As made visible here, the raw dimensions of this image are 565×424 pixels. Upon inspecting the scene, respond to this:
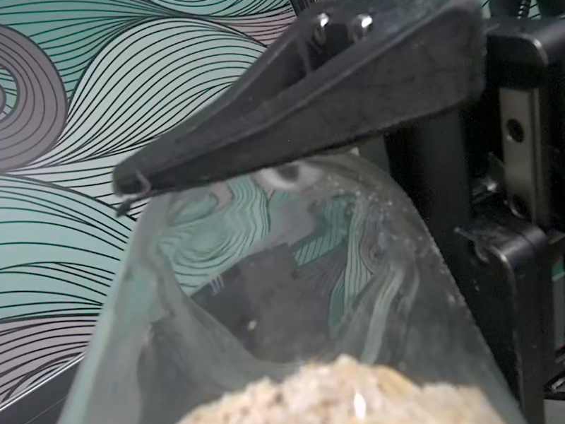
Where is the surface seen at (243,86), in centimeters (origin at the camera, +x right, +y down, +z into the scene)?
(-1.0, -3.0, 12.2)

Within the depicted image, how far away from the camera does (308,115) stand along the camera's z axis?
0.315 feet

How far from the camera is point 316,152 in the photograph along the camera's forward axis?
10.0 centimetres

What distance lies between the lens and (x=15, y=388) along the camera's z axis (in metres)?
0.531

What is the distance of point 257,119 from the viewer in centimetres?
9.8

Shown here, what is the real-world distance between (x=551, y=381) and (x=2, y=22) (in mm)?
667

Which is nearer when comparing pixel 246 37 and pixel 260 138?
pixel 260 138

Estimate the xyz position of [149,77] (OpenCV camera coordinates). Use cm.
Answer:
(-18.4, -17.8, 67.4)

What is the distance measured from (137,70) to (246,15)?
223 millimetres

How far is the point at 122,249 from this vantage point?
61.3 cm

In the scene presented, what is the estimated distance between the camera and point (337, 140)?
0.098 meters

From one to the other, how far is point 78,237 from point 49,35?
0.243 meters

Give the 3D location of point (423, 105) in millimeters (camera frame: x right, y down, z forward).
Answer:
(29, -21, 96)

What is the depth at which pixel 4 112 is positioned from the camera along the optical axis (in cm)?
57.1

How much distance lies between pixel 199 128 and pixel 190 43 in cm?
66.0

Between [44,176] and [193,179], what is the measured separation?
54.8cm

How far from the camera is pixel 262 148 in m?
0.098

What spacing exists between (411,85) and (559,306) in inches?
2.76

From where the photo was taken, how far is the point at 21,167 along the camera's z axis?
0.569 metres
